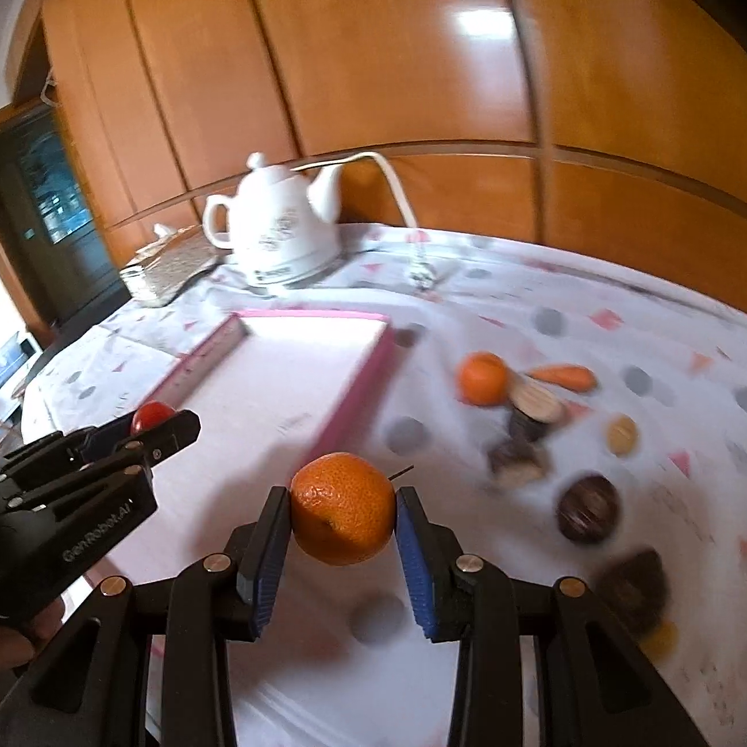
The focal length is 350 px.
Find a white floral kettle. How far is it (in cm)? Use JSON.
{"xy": [280, 219], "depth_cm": 40.1}
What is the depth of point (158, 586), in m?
0.068
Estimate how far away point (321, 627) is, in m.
0.158
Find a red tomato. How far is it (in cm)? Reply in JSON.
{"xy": [153, 413], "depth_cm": 17.9}
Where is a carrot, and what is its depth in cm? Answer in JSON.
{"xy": [571, 377], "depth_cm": 23.3}
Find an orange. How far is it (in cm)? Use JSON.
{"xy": [341, 499], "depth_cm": 10.9}
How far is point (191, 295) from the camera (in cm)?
57.5
